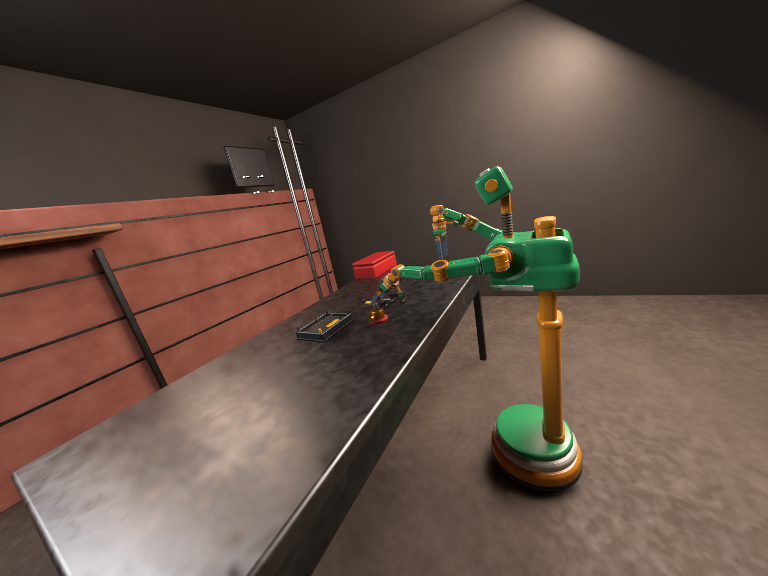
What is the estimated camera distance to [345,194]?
4.30m

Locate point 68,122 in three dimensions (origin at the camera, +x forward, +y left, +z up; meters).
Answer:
(2.404, 2.733, 1.434)

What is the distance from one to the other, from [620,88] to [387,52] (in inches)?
90.70

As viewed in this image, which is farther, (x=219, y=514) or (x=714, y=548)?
(x=714, y=548)

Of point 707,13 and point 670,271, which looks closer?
point 707,13

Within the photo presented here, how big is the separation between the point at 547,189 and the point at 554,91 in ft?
3.02

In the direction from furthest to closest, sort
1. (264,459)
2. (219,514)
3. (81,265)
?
(81,265)
(264,459)
(219,514)

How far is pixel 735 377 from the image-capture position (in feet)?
5.69

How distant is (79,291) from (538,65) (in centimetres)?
452.1

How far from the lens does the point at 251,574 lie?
479 mm

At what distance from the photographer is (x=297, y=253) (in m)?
4.03

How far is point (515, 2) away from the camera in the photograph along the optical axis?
2.62m

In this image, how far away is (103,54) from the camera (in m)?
2.22

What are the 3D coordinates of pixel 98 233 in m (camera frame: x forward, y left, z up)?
(2.095, 2.156, 0.412)

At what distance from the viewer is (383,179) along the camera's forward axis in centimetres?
392.2

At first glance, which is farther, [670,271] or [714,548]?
[670,271]

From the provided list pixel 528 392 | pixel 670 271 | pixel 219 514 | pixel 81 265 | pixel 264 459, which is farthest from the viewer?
pixel 670 271

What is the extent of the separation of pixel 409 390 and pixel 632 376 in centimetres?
186.3

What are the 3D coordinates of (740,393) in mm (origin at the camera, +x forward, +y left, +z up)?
(1620, -2082, -616)

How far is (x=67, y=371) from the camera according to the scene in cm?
209.2

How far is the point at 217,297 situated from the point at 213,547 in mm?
2956

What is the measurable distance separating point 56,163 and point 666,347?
202.59 inches

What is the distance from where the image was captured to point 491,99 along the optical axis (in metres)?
3.02
